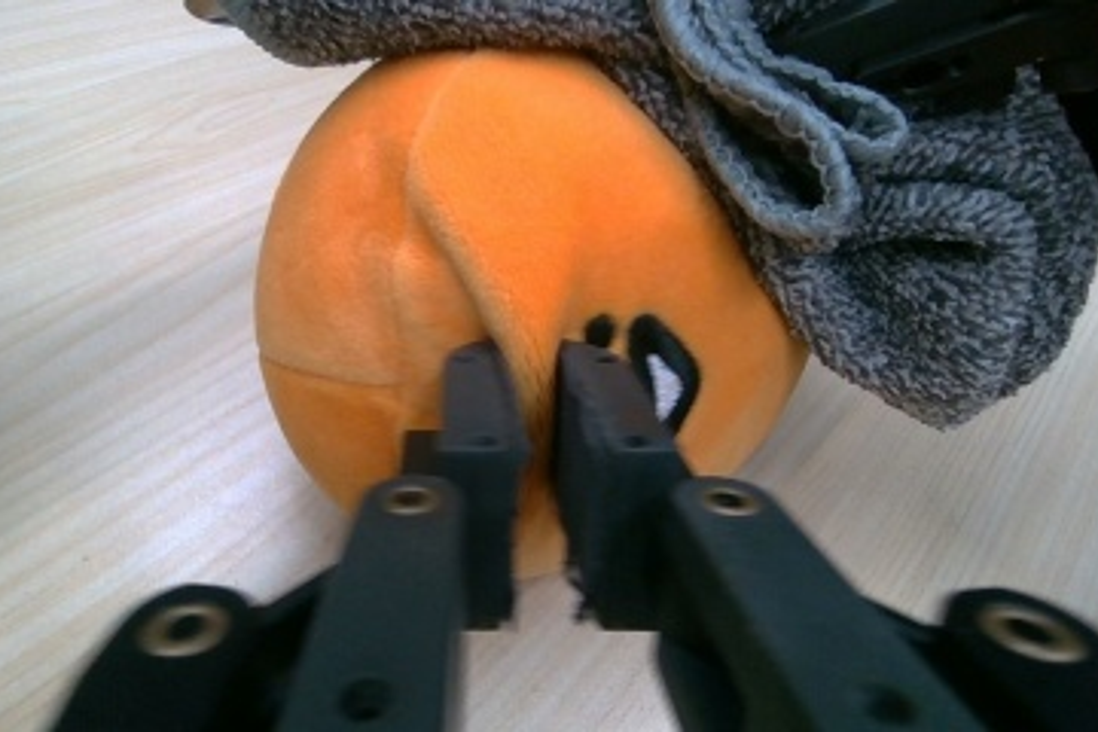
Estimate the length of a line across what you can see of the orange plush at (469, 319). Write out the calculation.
Physical size ≈ 7.9 cm
Edges: (284, 433), (698, 180)
Size in the image = √((698 - 284)² + (433 - 180)²) = 485 px
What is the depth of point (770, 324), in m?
0.122
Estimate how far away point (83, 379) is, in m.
0.185
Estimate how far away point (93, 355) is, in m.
0.190
